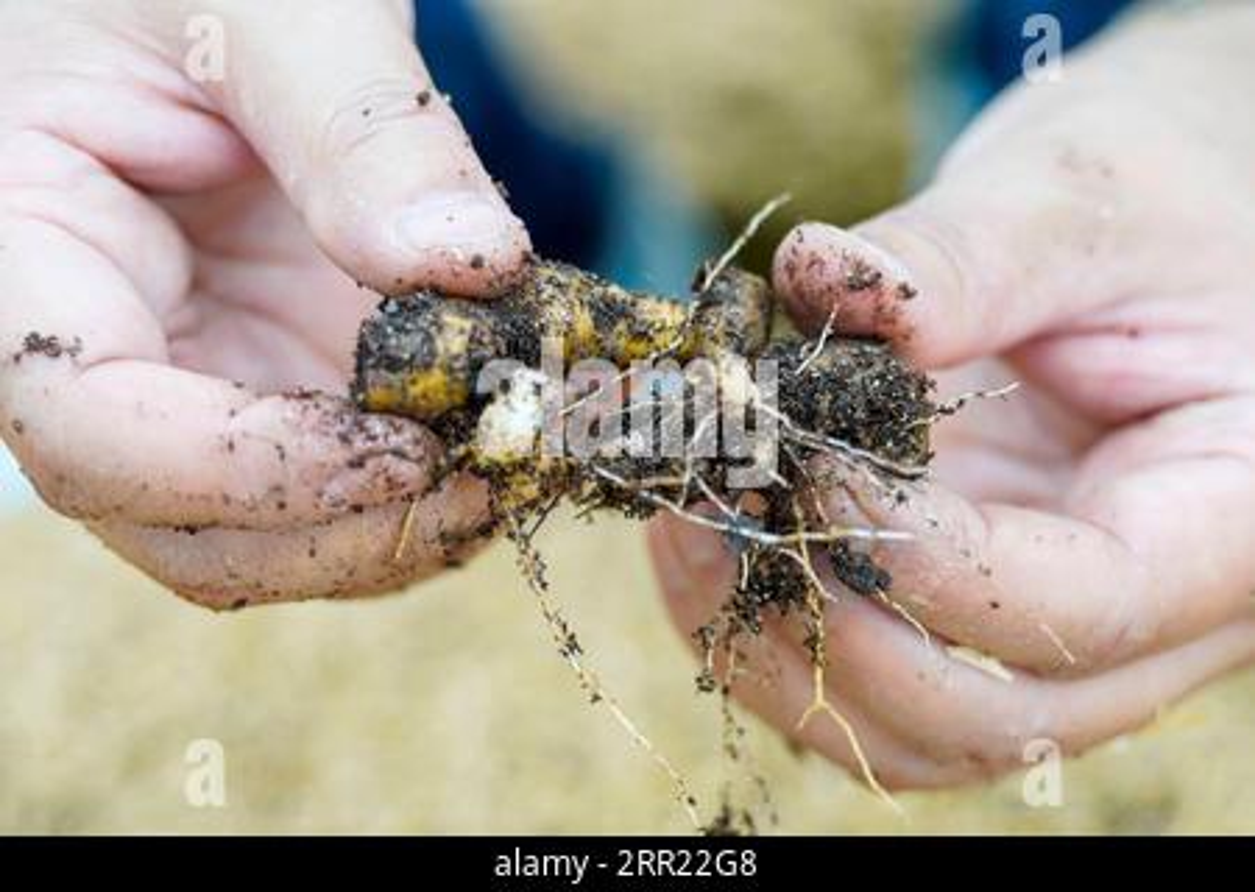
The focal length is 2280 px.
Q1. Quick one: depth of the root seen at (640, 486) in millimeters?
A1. 271 mm

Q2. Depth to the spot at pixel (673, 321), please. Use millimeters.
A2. 280 mm

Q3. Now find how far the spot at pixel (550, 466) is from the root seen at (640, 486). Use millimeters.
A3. 12 mm

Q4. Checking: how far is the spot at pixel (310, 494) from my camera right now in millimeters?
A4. 258 mm

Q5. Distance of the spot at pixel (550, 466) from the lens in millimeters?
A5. 267 mm

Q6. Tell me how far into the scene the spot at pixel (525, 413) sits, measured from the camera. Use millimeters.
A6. 262 mm

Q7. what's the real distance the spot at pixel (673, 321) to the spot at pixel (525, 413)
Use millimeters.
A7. 27 mm

